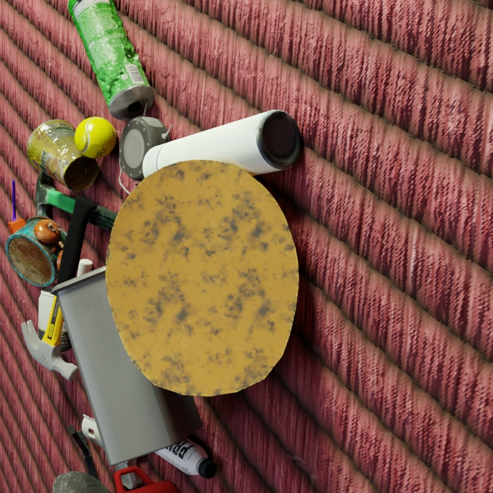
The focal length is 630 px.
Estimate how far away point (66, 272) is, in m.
1.062
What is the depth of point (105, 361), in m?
0.765
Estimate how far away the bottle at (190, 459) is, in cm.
86.7
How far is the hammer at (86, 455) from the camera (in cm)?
99.5
